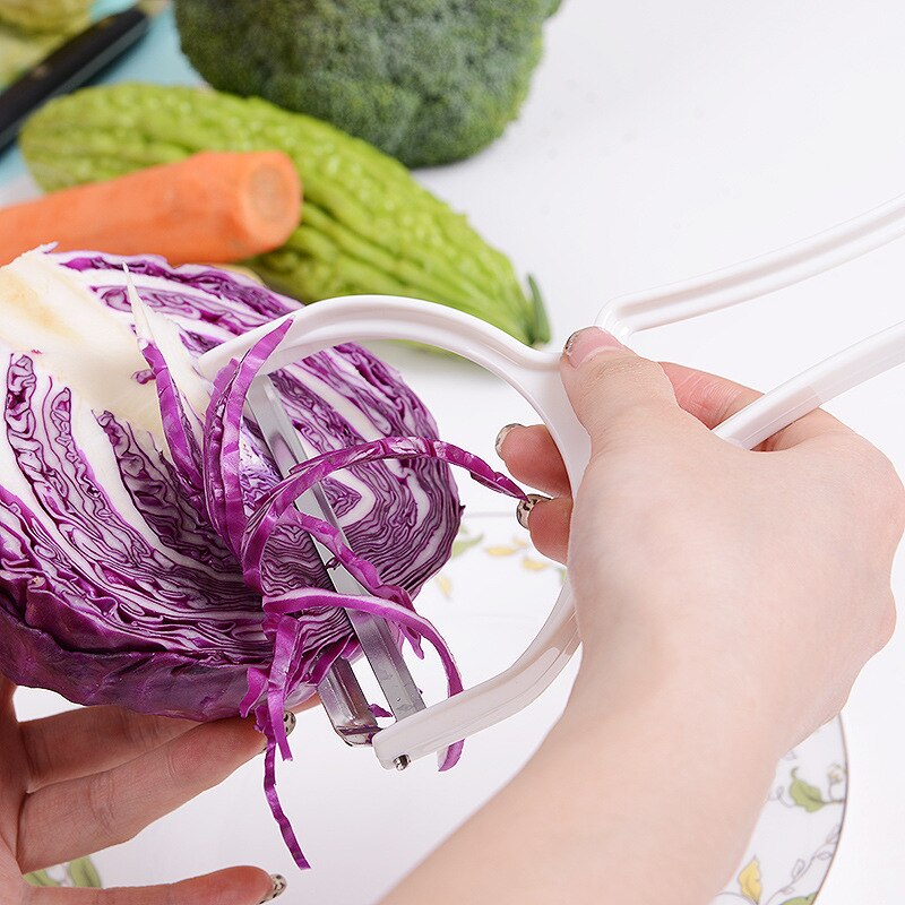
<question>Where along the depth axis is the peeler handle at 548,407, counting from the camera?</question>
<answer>393 mm</answer>
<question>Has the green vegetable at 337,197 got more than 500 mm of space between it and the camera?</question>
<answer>yes</answer>
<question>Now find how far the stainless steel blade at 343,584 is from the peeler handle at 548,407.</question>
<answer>62 mm</answer>
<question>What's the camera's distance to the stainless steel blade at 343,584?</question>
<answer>405 mm</answer>
